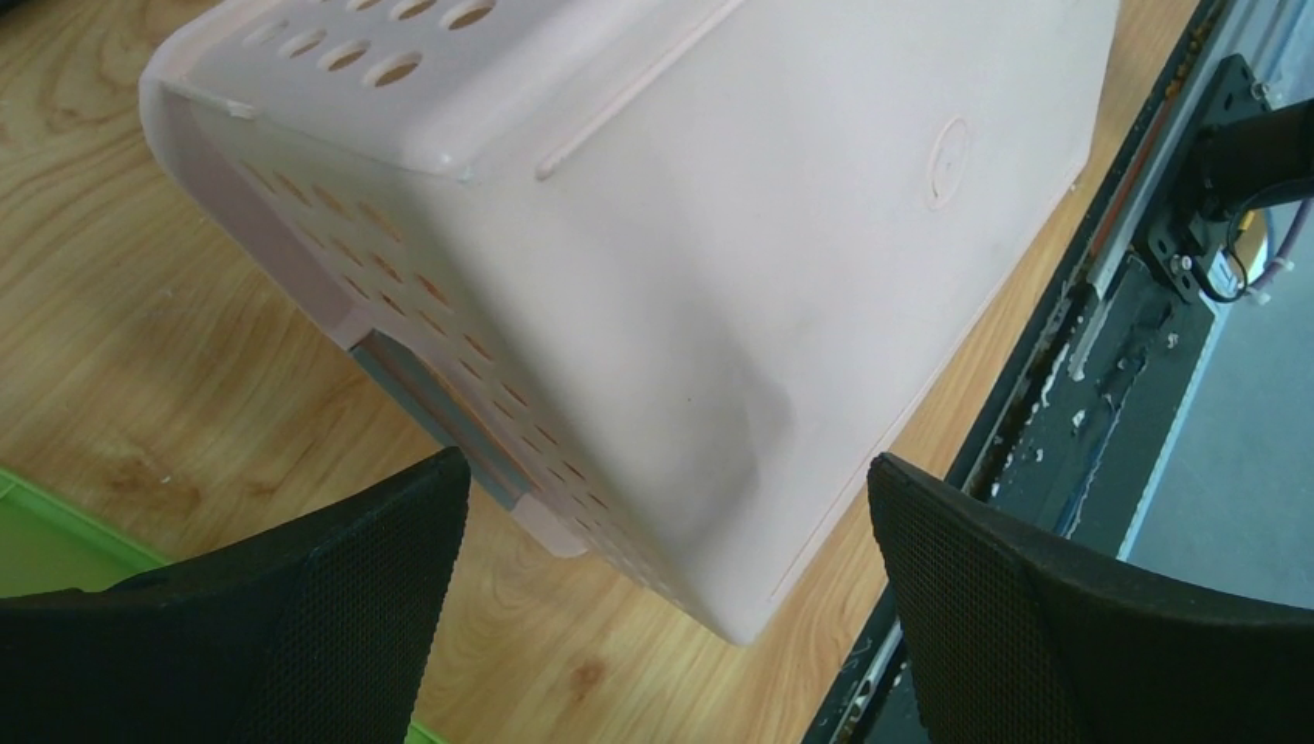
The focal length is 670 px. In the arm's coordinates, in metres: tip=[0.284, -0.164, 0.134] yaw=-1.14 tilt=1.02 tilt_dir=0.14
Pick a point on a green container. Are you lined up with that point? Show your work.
Green container: at (61, 551)
Where the gripper would land, going straight down: (535, 447)
Gap right in the picture ~ -0.140 m
Gap up in the picture ~ -0.030 m
Picture right, in the arm's axes = (cos(yaw), sin(yaw)) = (cos(-1.14), sin(-1.14)) = (0.418, -0.909)
Picture up, in the arm's axes = (-sin(yaw), cos(yaw)) = (0.909, 0.418)
Move = gap right * picture right + gap up * picture up = -0.140 * (0.418, -0.909) + (-0.030) * (0.909, 0.418) = (-0.086, 0.115) m
Goal = tip + move = (0.284, -0.164) + (-0.086, 0.115) = (0.198, -0.049) m
Length of the move = sqrt((-0.086)**2 + 0.115**2) = 0.144 m
Lined up (within 0.02 m)? 0.144 >= 0.02, so no
